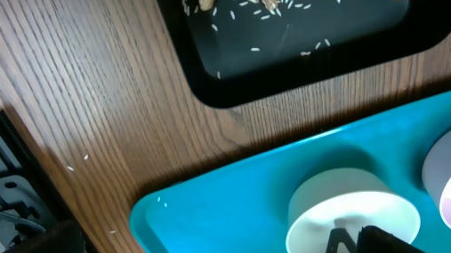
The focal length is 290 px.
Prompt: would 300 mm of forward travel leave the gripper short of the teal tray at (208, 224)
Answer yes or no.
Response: no

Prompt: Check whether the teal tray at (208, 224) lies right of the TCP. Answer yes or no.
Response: no

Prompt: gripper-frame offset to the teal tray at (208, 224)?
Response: 13 mm left, 161 mm down and 177 mm forward

